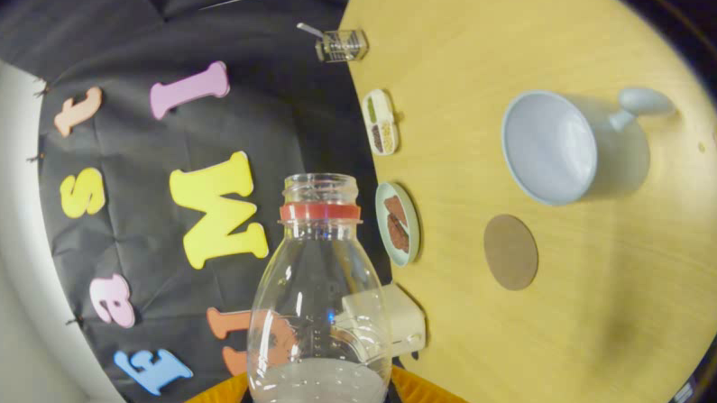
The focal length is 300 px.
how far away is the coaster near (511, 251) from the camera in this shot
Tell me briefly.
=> Approximately 0.337 meters.
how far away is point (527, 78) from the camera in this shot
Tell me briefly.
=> Approximately 0.255 meters.
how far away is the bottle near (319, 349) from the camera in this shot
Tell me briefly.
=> Approximately 0.084 meters.
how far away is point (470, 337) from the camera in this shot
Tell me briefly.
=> Approximately 0.436 meters.
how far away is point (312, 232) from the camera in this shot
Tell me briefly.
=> Approximately 0.100 meters.
